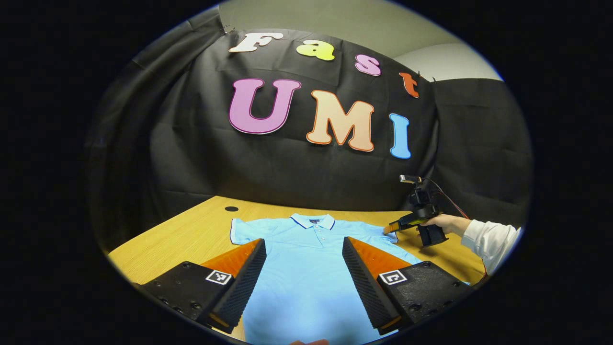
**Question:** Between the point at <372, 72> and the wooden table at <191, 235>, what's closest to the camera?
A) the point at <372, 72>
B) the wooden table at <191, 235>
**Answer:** B

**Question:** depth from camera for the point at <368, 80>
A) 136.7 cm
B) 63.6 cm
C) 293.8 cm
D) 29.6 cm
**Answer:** B

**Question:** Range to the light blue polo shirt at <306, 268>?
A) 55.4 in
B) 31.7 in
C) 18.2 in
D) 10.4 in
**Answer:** D

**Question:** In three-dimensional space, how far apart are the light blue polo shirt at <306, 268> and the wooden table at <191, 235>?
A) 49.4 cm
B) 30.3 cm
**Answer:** B

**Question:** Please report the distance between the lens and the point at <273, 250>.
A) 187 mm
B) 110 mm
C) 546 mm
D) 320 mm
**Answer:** D

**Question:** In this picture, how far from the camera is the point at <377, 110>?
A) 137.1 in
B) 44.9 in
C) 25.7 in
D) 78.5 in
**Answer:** C

